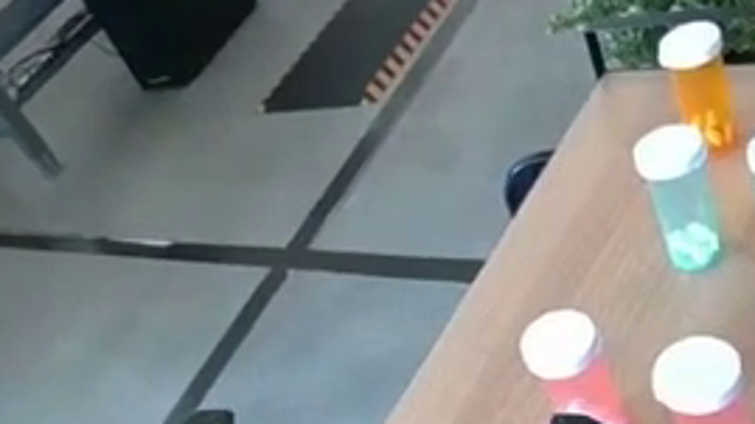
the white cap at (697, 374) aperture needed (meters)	0.03
